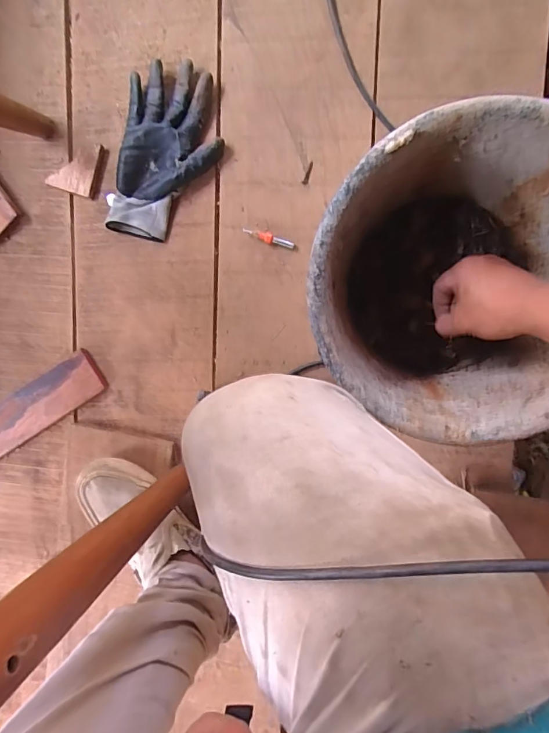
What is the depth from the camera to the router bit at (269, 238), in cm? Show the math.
Opposite edges: (244, 228), (295, 250)
Actual size across the view: about 7.0 cm
Size in pixels = sqrt((295 - 244)^2 + (250 - 228)^2) = 56 px
Focal length: about 450 px
Depth = focal length * actual size / size in pixels = 450 * 7.0 / 56 = 56.2 cm
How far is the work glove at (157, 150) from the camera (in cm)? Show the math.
Opposite edges: (187, 60), (152, 241)
Actual size across the view: about 23.2 cm
Size in pixels = sqrt((187 - 152)^2 + (241 - 60)^2) = 184 px
Depth = focal length * actual size / size in pixels = 450 * 23.2 / 184 = 56.7 cm
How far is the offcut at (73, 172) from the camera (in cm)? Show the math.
Opposite edges: (97, 144), (78, 196)
Actual size across the view: about 7.3 cm
Size in pixels = sqrt((97 - 78)^2 + (196 - 144)^2) = 55 px
Depth = focal length * actual size / size in pixels = 450 * 7.3 / 55 = 59.7 cm
